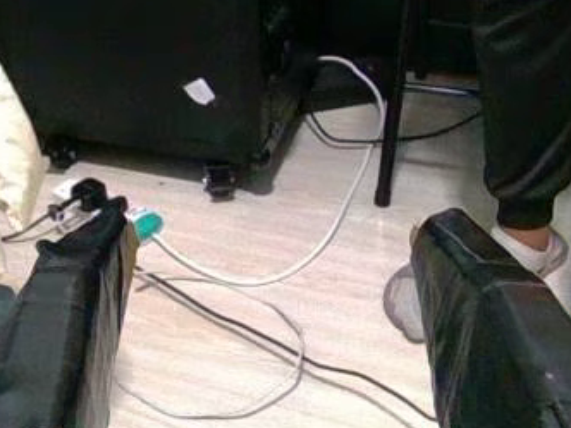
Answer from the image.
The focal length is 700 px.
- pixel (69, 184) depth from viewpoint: 106.6 centimeters
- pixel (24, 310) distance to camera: 7.2 centimeters
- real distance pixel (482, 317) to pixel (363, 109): 119.8 centimeters
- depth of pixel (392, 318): 87.4 centimeters
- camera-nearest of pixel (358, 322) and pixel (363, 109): Pixel (358, 322)
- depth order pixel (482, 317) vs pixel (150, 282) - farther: Pixel (150, 282)
